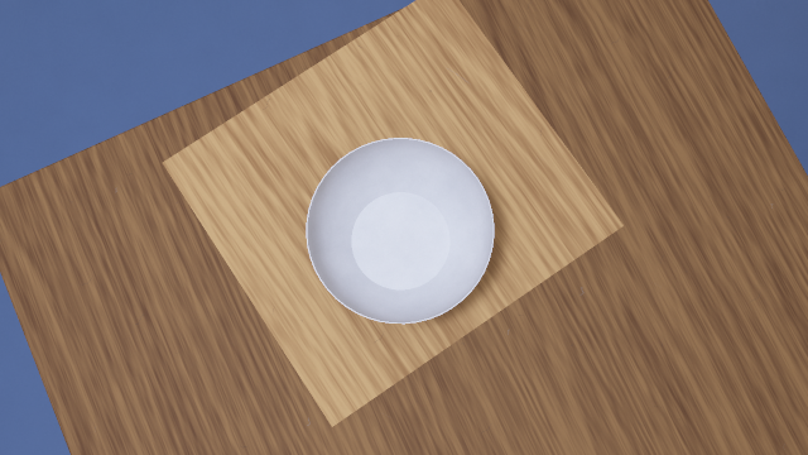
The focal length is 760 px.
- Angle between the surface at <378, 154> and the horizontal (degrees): 72
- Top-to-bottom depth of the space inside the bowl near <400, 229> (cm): 7.9
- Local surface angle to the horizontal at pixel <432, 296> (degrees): 55
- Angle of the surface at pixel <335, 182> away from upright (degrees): 18
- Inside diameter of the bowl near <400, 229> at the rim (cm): 18.0
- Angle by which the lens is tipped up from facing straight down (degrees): 9
